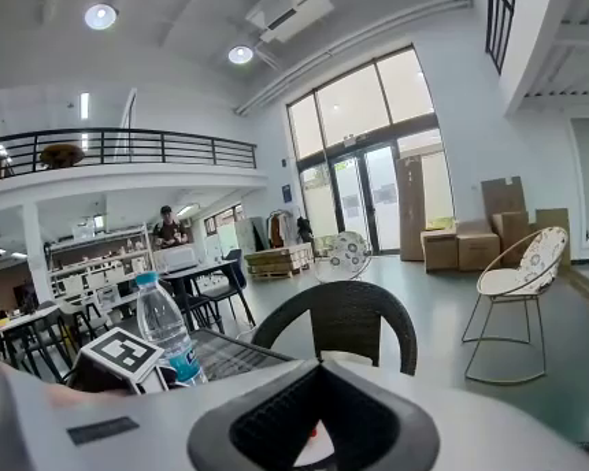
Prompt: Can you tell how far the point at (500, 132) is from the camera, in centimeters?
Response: 214.9 centimeters

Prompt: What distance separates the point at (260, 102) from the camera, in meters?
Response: 4.985 meters

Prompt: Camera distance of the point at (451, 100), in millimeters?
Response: 2620 millimeters

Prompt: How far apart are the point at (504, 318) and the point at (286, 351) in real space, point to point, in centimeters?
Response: 174.3 centimeters

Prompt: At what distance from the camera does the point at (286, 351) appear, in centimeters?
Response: 150.8 centimeters

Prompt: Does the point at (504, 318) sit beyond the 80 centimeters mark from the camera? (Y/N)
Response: Y

